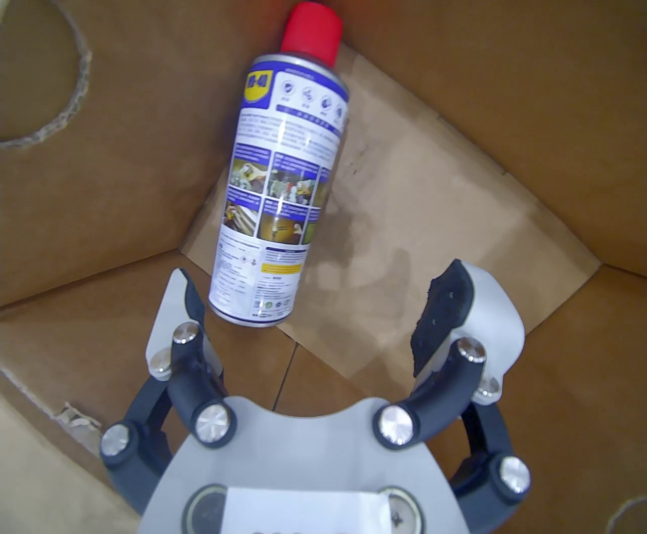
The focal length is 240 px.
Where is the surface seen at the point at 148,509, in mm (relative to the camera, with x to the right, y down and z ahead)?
(-33, 51, 46)

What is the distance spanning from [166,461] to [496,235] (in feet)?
0.761

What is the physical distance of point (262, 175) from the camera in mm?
134

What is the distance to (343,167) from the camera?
187mm

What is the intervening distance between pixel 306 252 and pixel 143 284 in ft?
0.385

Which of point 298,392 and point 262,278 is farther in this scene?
point 298,392

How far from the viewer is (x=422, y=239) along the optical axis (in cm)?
19.0

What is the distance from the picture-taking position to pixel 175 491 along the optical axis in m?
0.049

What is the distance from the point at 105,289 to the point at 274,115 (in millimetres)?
146

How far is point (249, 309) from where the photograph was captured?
15.9 centimetres

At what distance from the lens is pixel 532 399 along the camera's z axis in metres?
0.161

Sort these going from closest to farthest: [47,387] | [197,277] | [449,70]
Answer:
1. [47,387]
2. [449,70]
3. [197,277]

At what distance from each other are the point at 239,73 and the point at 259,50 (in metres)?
0.018

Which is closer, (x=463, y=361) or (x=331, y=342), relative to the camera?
(x=463, y=361)

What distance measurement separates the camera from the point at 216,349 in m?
0.168

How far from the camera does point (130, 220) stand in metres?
0.146

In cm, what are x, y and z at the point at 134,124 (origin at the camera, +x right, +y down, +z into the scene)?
(-7.9, -6.3, 10.5)
